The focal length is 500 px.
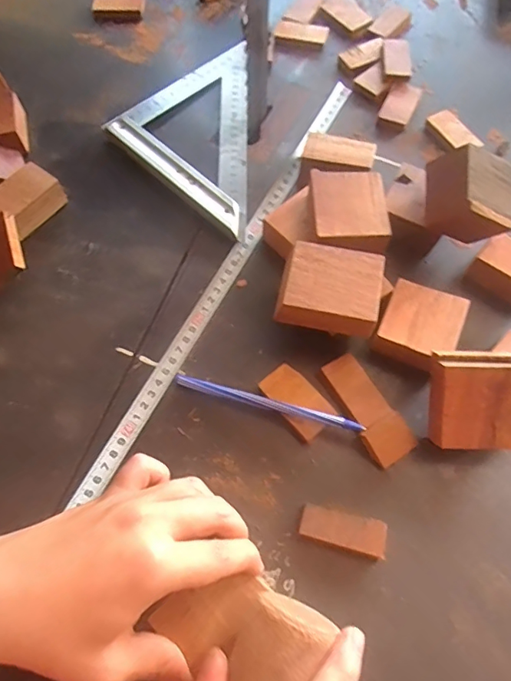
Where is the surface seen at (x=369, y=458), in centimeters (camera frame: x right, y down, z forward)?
(8.0, 8.3, 35.1)

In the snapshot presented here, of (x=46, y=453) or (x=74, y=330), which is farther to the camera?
(x=74, y=330)

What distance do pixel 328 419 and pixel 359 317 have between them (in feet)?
0.24

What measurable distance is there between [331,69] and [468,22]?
0.17 m

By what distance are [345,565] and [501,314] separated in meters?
0.23

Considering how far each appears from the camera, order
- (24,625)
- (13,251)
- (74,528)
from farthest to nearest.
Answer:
(13,251)
(74,528)
(24,625)

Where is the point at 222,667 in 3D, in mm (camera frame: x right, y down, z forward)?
(-17, 163, 248)

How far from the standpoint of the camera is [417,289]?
0.38 meters

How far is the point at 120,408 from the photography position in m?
0.36

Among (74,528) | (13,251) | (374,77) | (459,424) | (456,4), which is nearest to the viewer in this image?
(74,528)

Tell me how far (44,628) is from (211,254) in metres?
0.28

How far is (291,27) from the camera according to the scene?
53.5cm

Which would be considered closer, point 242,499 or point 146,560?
point 146,560

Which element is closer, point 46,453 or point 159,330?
point 46,453

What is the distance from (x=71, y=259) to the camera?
16.59 inches

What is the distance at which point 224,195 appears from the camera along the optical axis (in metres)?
0.43

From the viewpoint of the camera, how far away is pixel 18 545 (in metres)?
0.25

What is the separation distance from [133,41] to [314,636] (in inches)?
22.75

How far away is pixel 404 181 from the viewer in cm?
41.7

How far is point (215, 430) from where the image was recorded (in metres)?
0.36

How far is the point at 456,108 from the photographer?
498 mm

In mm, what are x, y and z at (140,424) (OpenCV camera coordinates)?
(-84, 61, 363)

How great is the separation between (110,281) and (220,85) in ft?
0.80
